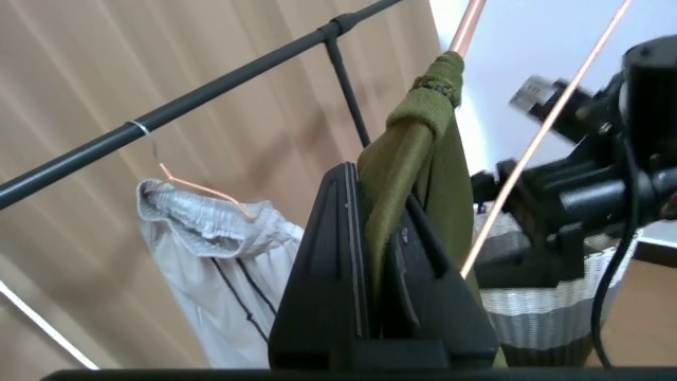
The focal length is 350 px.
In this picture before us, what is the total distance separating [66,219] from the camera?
20.98 inches

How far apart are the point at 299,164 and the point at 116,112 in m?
0.389

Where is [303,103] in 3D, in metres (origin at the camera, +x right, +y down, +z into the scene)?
(-0.073, -0.204, 0.802)

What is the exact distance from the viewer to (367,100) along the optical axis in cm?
96.2

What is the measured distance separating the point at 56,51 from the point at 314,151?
1.690 feet

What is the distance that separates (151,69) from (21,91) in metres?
0.177

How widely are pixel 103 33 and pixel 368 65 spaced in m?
0.627

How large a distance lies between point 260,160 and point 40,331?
0.471 m

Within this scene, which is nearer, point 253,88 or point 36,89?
point 36,89

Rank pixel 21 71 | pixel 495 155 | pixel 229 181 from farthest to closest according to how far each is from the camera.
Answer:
pixel 495 155, pixel 229 181, pixel 21 71

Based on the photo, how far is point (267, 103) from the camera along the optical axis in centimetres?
73.5

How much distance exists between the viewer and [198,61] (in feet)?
2.051

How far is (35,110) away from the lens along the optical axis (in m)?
0.489

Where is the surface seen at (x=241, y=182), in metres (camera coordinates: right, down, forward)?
(-0.196, -0.016, 0.724)

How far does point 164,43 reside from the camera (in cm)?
58.4

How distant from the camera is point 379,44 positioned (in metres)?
0.960

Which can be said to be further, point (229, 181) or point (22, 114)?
point (229, 181)

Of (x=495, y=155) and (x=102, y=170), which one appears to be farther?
(x=495, y=155)

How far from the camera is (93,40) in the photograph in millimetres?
516

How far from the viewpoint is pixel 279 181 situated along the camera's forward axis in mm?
793

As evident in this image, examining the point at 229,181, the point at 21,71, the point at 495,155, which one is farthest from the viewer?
the point at 495,155

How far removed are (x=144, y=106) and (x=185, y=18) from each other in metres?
0.172

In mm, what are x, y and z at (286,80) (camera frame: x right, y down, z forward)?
(-107, -243, 760)
